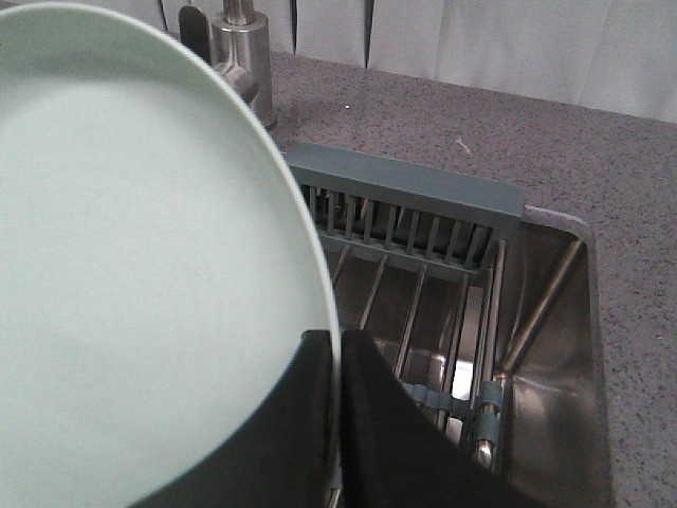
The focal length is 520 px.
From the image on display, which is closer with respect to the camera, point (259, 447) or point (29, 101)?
point (259, 447)

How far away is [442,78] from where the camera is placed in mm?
532

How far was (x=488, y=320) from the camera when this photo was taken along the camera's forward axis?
1.184ft

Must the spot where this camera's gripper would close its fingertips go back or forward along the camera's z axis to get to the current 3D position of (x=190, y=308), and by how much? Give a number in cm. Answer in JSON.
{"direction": "forward", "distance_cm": 2.2}

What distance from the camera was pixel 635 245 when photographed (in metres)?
0.369

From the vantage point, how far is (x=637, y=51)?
1.517 feet

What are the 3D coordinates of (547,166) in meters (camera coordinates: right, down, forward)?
(0.173, -0.059, 0.434)

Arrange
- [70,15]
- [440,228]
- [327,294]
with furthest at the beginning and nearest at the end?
[440,228] > [70,15] > [327,294]

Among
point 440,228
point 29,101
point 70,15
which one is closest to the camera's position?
point 70,15

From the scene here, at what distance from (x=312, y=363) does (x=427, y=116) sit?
42.0 cm

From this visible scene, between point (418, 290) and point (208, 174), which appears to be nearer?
point (208, 174)

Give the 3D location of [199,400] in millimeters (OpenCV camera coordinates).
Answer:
(-36, 43, 140)

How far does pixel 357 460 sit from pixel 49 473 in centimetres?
11.7

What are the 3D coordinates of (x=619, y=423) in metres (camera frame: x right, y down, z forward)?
(0.144, 0.095, 0.271)

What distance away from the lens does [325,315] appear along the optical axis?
0.121 metres

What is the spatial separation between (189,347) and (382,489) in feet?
0.302

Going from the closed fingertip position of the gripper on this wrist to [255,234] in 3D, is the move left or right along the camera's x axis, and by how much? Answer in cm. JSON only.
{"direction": "left", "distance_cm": 2.2}

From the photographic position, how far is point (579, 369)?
12.90 inches

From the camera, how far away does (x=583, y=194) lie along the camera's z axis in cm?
40.9

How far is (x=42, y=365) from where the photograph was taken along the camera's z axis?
154mm

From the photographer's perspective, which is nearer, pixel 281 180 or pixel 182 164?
pixel 281 180

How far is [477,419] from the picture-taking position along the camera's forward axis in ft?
0.934

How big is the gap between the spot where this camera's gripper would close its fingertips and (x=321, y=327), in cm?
1.1

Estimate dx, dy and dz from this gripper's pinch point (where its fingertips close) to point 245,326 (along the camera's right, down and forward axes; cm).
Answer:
(-2.4, -0.7, 1.7)

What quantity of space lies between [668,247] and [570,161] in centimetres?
10.7

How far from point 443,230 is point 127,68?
0.320m

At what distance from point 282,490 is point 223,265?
0.087 meters
